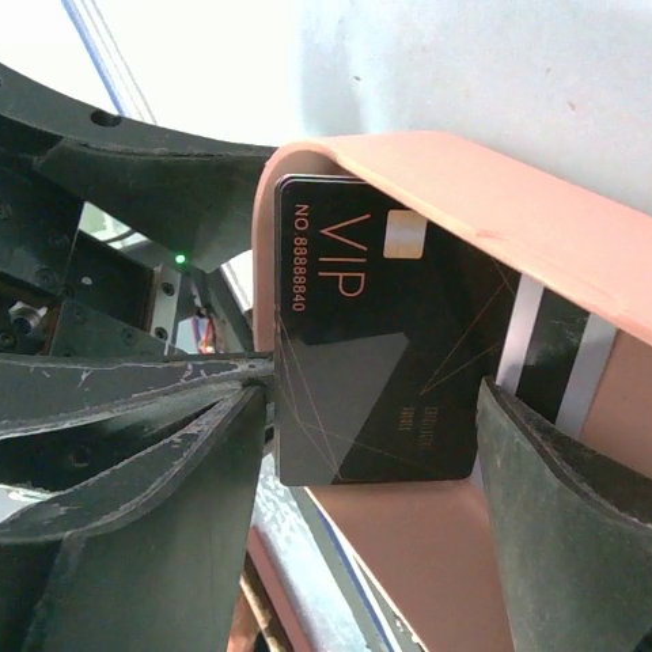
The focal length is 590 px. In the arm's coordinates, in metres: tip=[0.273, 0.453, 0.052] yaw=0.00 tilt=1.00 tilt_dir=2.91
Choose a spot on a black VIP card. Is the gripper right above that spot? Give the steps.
Black VIP card: at (393, 295)
Going straight down, the gripper lands at: (369, 392)
Offset right in the picture ≈ 0.001 m
Offset up in the picture ≈ 0.028 m
Picture right, in the arm's axes = (cos(yaw), sin(yaw)) = (cos(0.00), sin(0.00)) = (1.000, 0.000)
Picture up, in the arm's axes = (-sin(yaw), cos(yaw)) = (0.000, 1.000)
Move = offset right × picture right + offset up × picture up = 0.001 × (1.000, 0.000) + 0.028 × (0.000, 1.000) = (0.001, 0.028) m
Goal = tip + move = (0.273, 0.453) + (0.001, 0.028) = (0.274, 0.481) m
Length of the move = √(0.001² + 0.028²) = 0.028 m
Lined up (within 0.02 m)? 0.028 ≥ 0.02, so no
